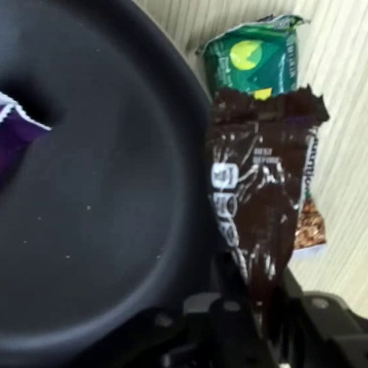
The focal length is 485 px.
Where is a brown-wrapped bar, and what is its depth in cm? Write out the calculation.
Pixel: (263, 178)
Endpoints: (211, 181), (302, 205)
Size in the image = √((302 − 211)² + (205 − 181)²) = 94 px
Real size ≈ 2.6 cm
Distance from the camera = focal length × real size / size in the image = 485 × 2.6 / 94 = 13.4 cm
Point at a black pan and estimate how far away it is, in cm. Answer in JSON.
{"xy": [104, 198], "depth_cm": 28.7}
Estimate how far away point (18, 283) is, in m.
0.317
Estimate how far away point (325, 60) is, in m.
0.251
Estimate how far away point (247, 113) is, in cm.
13.4
